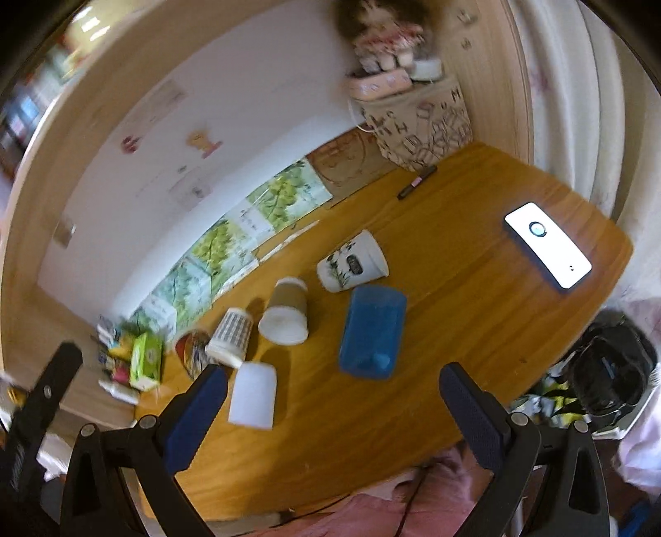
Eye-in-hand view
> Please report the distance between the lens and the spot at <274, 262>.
505 mm
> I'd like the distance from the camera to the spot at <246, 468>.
300 mm
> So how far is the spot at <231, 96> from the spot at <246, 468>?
635 mm
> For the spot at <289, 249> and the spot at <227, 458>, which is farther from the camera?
The spot at <289, 249>
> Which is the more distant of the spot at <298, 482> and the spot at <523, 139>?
The spot at <523, 139>
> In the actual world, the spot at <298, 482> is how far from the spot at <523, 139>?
657 mm
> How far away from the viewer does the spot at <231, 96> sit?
346 mm
